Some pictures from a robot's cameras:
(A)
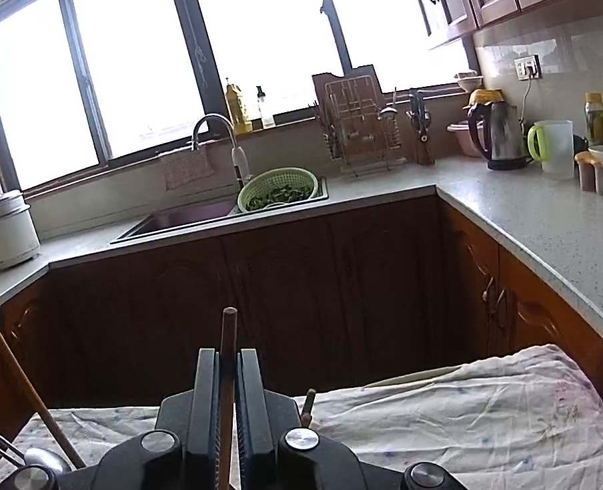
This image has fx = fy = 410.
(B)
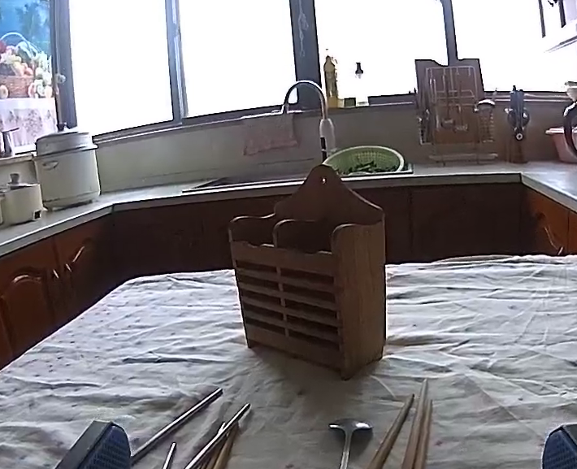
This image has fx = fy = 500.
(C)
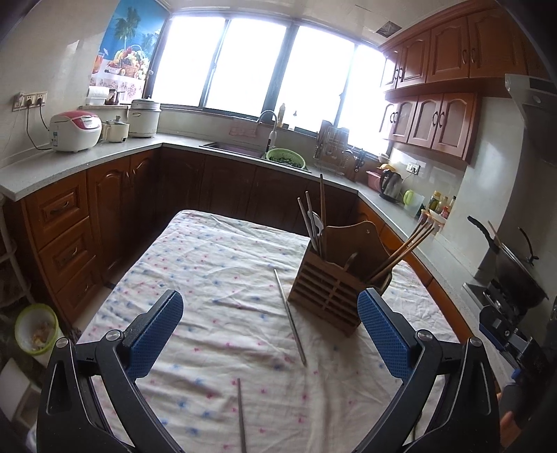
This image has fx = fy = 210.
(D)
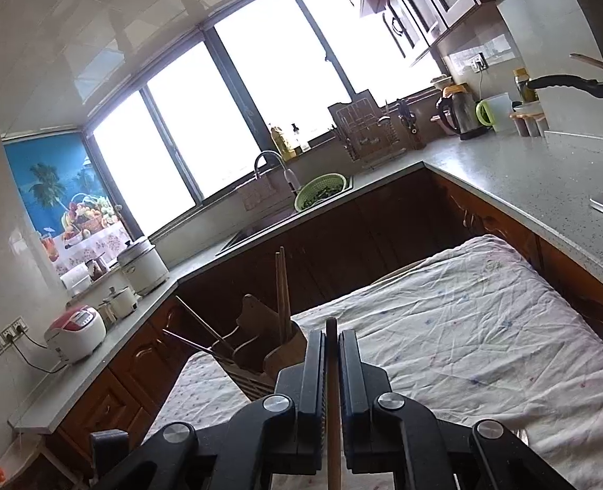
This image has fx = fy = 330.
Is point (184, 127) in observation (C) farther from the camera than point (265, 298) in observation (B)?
yes

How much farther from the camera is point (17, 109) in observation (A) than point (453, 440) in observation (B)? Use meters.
1.57 metres

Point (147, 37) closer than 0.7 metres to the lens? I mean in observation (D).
no

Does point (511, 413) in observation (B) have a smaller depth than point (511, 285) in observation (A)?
yes

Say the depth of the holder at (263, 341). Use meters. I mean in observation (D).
about 0.42 metres

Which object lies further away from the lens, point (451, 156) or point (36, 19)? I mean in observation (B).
point (36, 19)

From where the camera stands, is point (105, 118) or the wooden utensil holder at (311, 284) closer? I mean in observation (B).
the wooden utensil holder at (311, 284)

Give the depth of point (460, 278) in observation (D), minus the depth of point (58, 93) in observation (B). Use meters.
-1.95 metres

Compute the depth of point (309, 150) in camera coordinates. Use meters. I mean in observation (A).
about 1.74 metres

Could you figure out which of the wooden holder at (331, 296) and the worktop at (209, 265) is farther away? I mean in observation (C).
the worktop

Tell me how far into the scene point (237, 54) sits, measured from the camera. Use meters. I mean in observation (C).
about 1.60 metres

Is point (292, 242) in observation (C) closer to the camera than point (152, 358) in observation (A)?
yes

